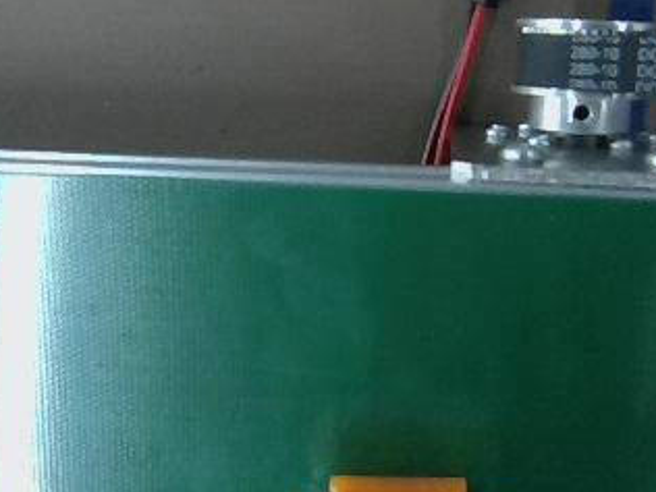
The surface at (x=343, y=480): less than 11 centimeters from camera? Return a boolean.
False

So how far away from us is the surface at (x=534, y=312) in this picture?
16.7 centimeters

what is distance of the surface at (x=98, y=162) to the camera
17.3 centimeters

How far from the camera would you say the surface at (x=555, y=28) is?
18.0 centimeters

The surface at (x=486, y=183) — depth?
16.1 centimeters

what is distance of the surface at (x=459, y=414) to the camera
17.3 centimeters

